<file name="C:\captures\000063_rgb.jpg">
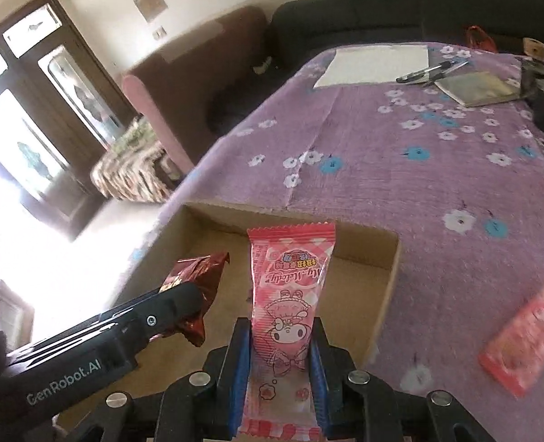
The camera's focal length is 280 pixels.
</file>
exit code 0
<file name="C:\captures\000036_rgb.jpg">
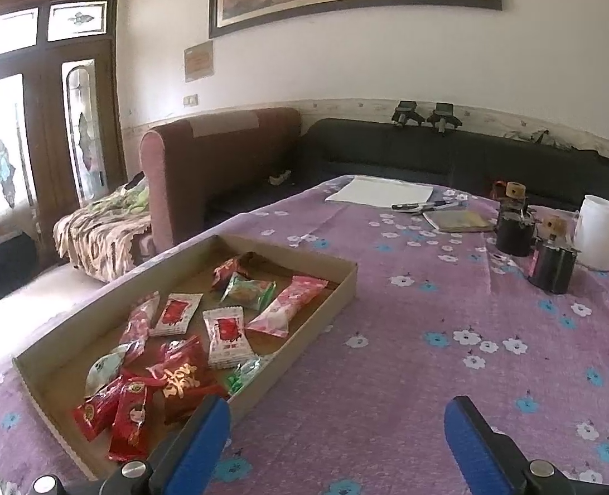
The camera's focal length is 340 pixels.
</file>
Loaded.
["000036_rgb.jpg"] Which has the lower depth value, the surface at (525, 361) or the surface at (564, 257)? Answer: Of the surface at (525, 361) and the surface at (564, 257), the shallower in depth is the surface at (525, 361).
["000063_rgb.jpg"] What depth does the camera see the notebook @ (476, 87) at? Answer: The distance between the camera and the notebook @ (476, 87) comes out to 26.7 cm.
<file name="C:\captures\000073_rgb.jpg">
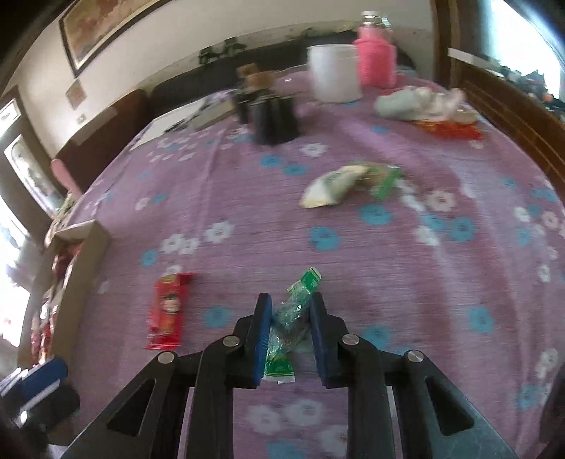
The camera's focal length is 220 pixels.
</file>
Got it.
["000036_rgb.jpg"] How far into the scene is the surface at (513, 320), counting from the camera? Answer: The distance between the lens and the surface at (513, 320) is 29.8 cm.
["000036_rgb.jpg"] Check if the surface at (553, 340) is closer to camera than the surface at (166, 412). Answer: No
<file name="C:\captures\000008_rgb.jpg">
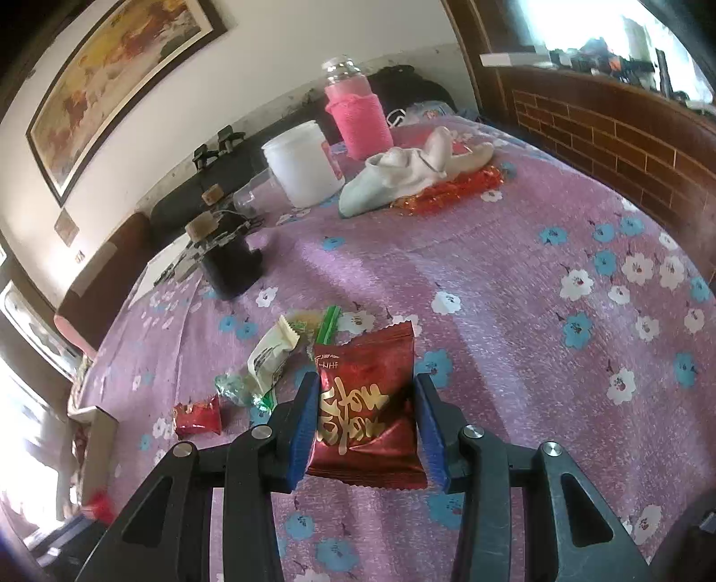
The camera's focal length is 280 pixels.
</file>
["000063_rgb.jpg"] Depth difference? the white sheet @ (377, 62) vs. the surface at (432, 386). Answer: The depth offset of the white sheet @ (377, 62) relative to the surface at (432, 386) is 28.3 cm.
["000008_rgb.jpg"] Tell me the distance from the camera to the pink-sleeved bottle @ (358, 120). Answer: The pink-sleeved bottle @ (358, 120) lies at roughly 34.3 cm from the camera.
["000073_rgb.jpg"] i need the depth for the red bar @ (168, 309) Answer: The red bar @ (168, 309) sits 13.5 cm from the camera.
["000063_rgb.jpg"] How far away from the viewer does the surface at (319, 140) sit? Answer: Looking through the camera, the surface at (319, 140) is about 30.1 cm away.
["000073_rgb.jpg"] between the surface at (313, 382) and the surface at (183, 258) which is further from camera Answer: Comparing the surface at (313, 382) with the surface at (183, 258), the object at greater depth is the surface at (183, 258).
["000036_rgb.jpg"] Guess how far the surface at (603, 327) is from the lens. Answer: The range from the camera to the surface at (603, 327) is 26.7 cm.
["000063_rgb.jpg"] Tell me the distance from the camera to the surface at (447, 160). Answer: From the lens, the surface at (447, 160) is about 21.6 cm away.
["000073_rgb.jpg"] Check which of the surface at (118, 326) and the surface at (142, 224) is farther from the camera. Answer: Of the surface at (118, 326) and the surface at (142, 224), the camera is farther from the surface at (142, 224).
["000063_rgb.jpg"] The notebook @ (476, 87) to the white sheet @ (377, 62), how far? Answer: Between the notebook @ (476, 87) and the white sheet @ (377, 62), the distance is 18.4 cm.
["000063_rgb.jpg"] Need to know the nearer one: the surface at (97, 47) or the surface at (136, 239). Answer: Of the surface at (97, 47) and the surface at (136, 239), the lower depth value goes to the surface at (136, 239).
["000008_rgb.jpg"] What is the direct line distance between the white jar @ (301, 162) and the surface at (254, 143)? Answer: Between the white jar @ (301, 162) and the surface at (254, 143), the distance is 118.3 cm.
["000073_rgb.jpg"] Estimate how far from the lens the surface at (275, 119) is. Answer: The surface at (275, 119) sits 21.8 cm from the camera.
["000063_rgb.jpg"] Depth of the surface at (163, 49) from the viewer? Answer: The estimated depth of the surface at (163, 49) from the camera is 102.3 cm.
